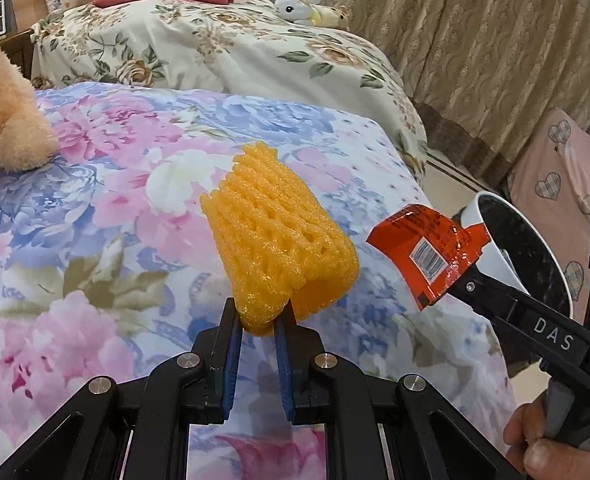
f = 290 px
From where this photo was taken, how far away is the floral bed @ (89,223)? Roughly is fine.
0.17 meters.
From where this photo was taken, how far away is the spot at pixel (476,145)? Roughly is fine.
1.61 meters.
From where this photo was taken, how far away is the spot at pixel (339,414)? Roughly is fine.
0.06 meters.
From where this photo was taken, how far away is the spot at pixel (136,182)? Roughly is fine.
0.20 meters.
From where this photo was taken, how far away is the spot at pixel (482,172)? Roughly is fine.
1.70 meters.
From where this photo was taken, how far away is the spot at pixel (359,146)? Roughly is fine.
0.34 meters.
